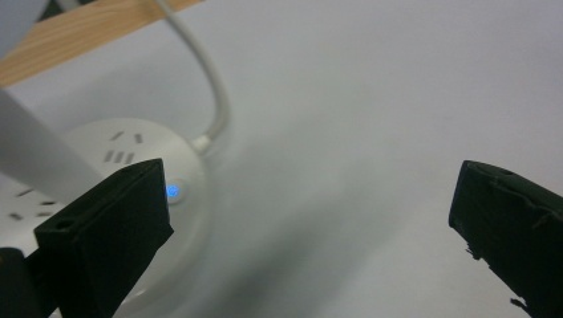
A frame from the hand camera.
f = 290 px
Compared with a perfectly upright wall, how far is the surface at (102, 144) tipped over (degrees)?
90

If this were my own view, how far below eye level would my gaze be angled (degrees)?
63

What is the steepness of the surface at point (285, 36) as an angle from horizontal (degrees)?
0

